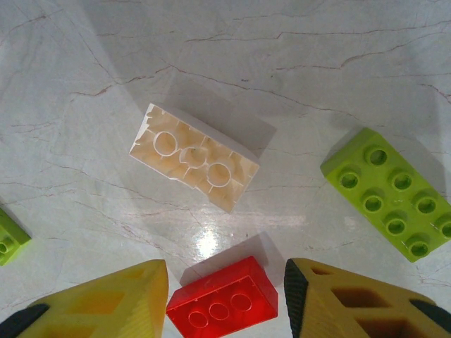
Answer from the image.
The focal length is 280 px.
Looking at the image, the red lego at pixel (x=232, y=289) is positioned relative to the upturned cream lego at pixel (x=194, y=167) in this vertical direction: down.
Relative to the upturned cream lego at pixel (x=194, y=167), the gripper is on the right.
